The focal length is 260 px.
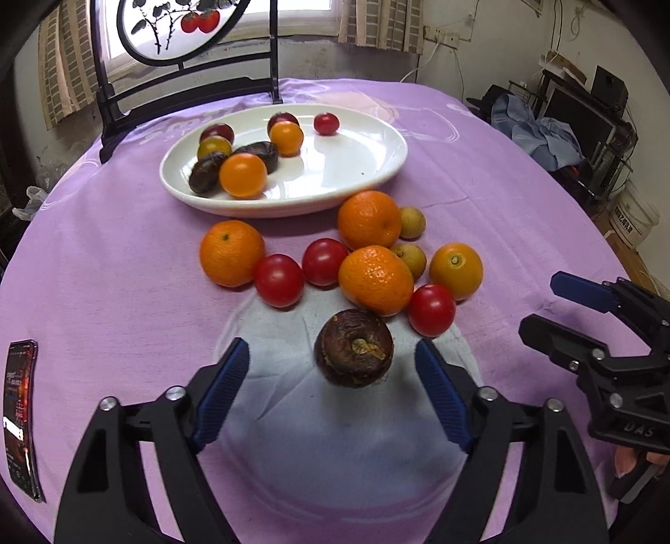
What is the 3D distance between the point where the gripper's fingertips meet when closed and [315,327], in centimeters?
2.1

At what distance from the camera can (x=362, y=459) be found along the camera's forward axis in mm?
104

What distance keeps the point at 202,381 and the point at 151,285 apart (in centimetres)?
12.1

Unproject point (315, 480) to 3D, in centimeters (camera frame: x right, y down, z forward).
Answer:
(-0.8, 10.0, 9.7)

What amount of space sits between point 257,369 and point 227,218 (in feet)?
0.42

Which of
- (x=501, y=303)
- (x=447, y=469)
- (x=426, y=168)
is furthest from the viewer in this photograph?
(x=426, y=168)

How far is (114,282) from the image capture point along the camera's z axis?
0.15 metres

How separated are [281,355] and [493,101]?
124.7 centimetres

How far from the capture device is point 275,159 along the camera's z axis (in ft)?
0.73

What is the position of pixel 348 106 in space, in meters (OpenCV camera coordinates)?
(0.029, -0.284, 0.364)

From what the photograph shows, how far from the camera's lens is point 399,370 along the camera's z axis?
5.30 inches

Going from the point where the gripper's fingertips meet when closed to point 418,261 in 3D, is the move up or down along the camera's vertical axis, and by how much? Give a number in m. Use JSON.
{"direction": "up", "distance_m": 0.044}

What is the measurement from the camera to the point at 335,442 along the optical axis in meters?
0.11

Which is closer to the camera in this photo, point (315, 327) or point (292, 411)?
point (292, 411)

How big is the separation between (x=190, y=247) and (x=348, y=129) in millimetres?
243

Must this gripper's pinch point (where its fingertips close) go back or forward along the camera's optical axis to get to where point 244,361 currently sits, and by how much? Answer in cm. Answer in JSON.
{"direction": "back", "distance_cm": 2.4}

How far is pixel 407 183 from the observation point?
0.799 ft

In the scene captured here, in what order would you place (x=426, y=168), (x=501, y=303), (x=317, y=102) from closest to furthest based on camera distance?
1. (x=501, y=303)
2. (x=426, y=168)
3. (x=317, y=102)

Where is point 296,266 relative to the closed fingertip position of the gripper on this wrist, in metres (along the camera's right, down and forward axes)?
(-0.020, -0.040, 0.019)

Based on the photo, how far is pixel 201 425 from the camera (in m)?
0.06

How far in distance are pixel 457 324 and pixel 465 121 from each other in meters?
0.43

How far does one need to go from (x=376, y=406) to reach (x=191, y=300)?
132 millimetres

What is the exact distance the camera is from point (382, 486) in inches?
3.73

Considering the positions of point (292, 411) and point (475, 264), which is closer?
point (292, 411)

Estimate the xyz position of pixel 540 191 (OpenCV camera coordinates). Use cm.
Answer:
(30.8, -12.4, 27.1)

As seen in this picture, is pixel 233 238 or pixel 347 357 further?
pixel 233 238

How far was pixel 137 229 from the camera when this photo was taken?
0.623ft
